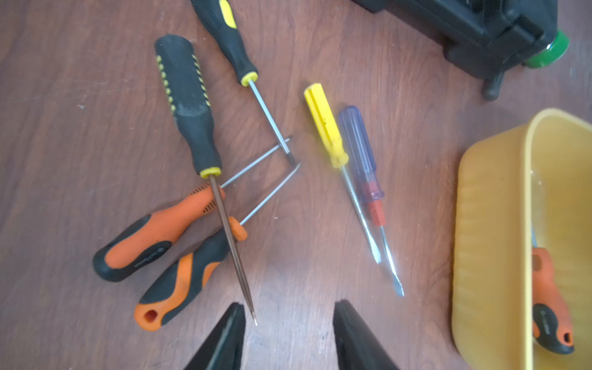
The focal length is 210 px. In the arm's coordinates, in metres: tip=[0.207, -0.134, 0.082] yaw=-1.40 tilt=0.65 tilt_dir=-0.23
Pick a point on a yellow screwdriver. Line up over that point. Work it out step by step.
Yellow screwdriver: at (324, 124)
Going straight down, the gripper lands at: (265, 268)
Gap right in the picture ≈ 0.045 m
Gap up in the picture ≈ 0.110 m
Picture right, in the arm's axes = (cos(yaw), sin(yaw)) = (cos(-1.40), sin(-1.40)) = (0.170, -0.985)
Picture up, in the arm's axes = (-sin(yaw), cos(yaw)) = (0.985, 0.170)
Move = gap right × picture right + gap up × picture up = 0.045 × (0.170, -0.985) + 0.110 × (0.985, 0.170) = (0.116, -0.026) m
New position = tip + move = (0.207, -0.134) + (0.116, -0.026) = (0.323, -0.160) m
Length of the move = √(0.116² + (-0.026)²) = 0.119 m
Already lined up (within 0.02 m)? 0.119 ≥ 0.02, so no
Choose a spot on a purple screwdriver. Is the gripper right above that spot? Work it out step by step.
Purple screwdriver: at (358, 144)
Going straight down, the gripper lands at: (265, 268)
Gap right in the picture ≈ 0.077 m
Gap up in the picture ≈ 0.096 m
Picture right, in the arm's axes = (cos(yaw), sin(yaw)) = (cos(-1.40), sin(-1.40)) = (0.170, -0.985)
Picture up, in the arm's axes = (-sin(yaw), cos(yaw)) = (0.985, 0.170)
Move = gap right × picture right + gap up × picture up = 0.077 × (0.170, -0.985) + 0.096 × (0.985, 0.170) = (0.108, -0.060) m
New position = tip + move = (0.207, -0.134) + (0.108, -0.060) = (0.315, -0.194) m
Length of the move = √(0.108² + (-0.060)²) = 0.124 m
Lined up (within 0.02 m)? 0.124 ≥ 0.02, so no
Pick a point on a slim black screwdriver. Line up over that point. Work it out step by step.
Slim black screwdriver: at (231, 45)
Going straight down, the gripper lands at: (265, 268)
Gap right in the picture ≈ -0.031 m
Gap up in the picture ≈ 0.159 m
Picture right, in the arm's axes = (cos(yaw), sin(yaw)) = (cos(-1.40), sin(-1.40)) = (0.170, -0.985)
Picture up, in the arm's axes = (-sin(yaw), cos(yaw)) = (0.985, 0.170)
Move = gap right × picture right + gap up × picture up = -0.031 × (0.170, -0.985) + 0.159 × (0.985, 0.170) = (0.151, 0.058) m
New position = tip + move = (0.207, -0.134) + (0.151, 0.058) = (0.358, -0.076) m
Length of the move = √(0.151² + 0.058²) = 0.162 m
Already lined up (within 0.02 m)? 0.162 ≥ 0.02, so no
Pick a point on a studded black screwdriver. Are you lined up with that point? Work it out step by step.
Studded black screwdriver: at (187, 102)
Going straight down, the gripper lands at: (265, 268)
Gap right in the picture ≈ -0.057 m
Gap up in the picture ≈ 0.107 m
Picture right, in the arm's axes = (cos(yaw), sin(yaw)) = (cos(-1.40), sin(-1.40)) = (0.170, -0.985)
Picture up, in the arm's axes = (-sin(yaw), cos(yaw)) = (0.985, 0.170)
Move = gap right × picture right + gap up × picture up = -0.057 × (0.170, -0.985) + 0.107 × (0.985, 0.170) = (0.096, 0.074) m
New position = tip + move = (0.207, -0.134) + (0.096, 0.074) = (0.303, -0.060) m
Length of the move = √(0.096² + 0.074²) = 0.121 m
Lined up (within 0.02 m)? 0.121 ≥ 0.02, so no
